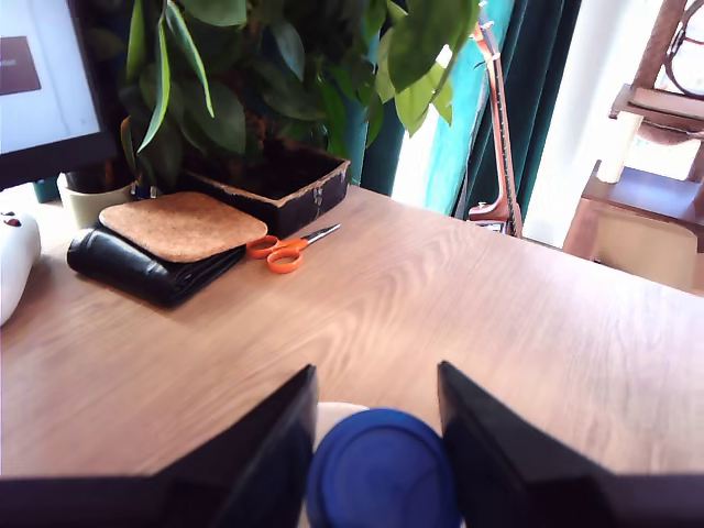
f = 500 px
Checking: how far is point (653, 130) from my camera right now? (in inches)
59.8 inches.
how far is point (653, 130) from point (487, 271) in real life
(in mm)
1405 millimetres.
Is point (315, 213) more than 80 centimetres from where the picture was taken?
No.
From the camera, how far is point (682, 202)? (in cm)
135.6 centimetres.
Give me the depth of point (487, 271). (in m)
0.432 metres.
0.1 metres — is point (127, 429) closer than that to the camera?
No.
